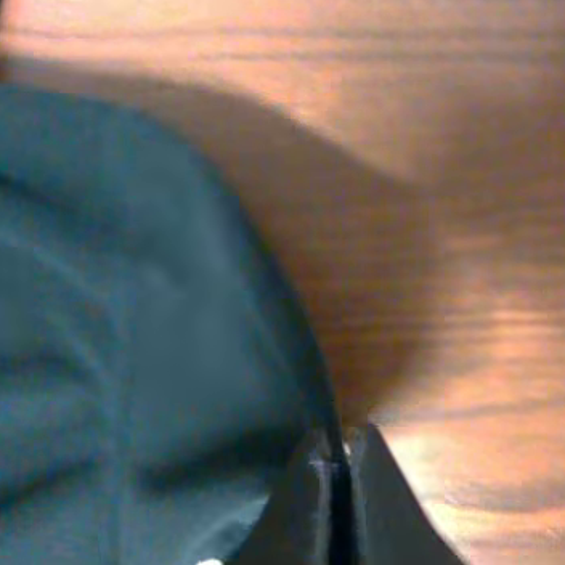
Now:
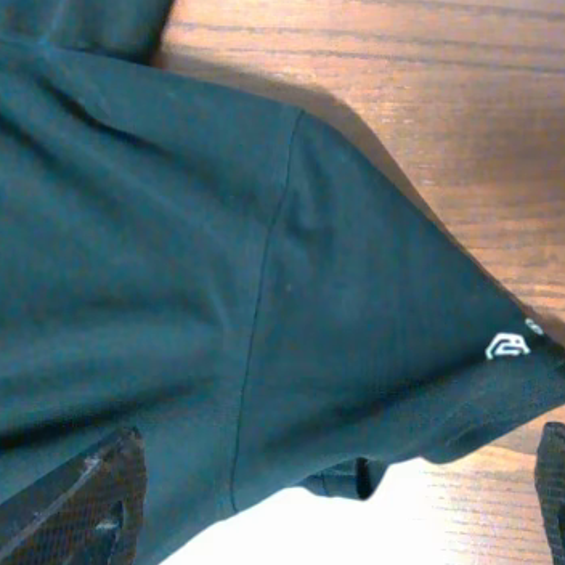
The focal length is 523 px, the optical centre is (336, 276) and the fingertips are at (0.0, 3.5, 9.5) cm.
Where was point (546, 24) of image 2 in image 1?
[481, 3]
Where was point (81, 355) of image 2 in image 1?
out of view
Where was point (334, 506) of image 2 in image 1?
out of view
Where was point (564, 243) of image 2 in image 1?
[522, 259]
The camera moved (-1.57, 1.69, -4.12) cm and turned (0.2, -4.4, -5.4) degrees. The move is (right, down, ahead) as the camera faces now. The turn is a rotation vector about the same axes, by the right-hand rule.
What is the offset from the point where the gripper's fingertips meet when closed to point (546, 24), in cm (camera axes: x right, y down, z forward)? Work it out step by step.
Same point in image 1: (481, 3)
Lens distortion: small
With the camera's turn undone = (481, 3) rotated by (-0.2, 4.4, 5.4) degrees = (551, 15)
Disparity in y = 15 - 24 = -9 px, too small to triangulate
Estimated depth ~ 24.8 cm
Right of the camera ~ 10.1 cm
Down from the camera ~ -12.1 cm
From the fingertips = (right, down, depth) - fingertips = (10.1, -12.1, 24.8) - (0.0, 3.5, 9.5) = (10.1, -15.6, 15.3) cm
Between the fingers? no
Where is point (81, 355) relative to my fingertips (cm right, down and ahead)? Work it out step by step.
Same point in image 1: out of view, so can't triangulate
Estimated depth ~ 26.1 cm
Right of the camera ~ -12.9 cm
Down from the camera ~ 4.0 cm
From the fingertips = (right, down, depth) - fingertips = (-12.9, 4.0, 26.1) - (0.0, 3.5, 9.5) = (-12.9, 0.5, 16.6) cm
Between the fingers? no
